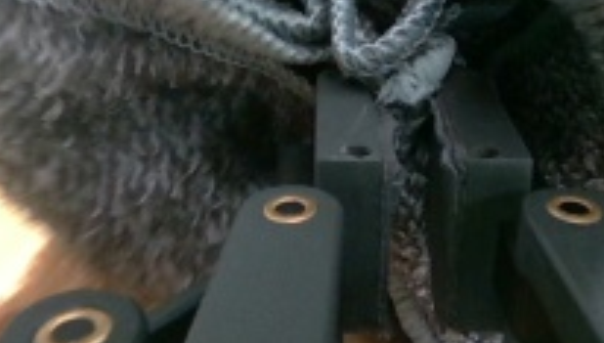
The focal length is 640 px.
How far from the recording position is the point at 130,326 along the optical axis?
64mm

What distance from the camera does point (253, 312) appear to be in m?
0.063

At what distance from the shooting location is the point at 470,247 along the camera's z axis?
0.087 m

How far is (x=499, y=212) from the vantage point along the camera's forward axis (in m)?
0.084

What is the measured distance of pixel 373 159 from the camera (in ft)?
0.278

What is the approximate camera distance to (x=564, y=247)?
7.0 centimetres

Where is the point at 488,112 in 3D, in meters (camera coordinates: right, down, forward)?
(0.027, -0.009, 0.092)

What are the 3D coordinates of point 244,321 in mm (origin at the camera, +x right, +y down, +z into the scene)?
(-5, 14, 62)

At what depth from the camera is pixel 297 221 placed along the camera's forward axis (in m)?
0.075

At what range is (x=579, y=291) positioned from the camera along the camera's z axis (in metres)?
0.064

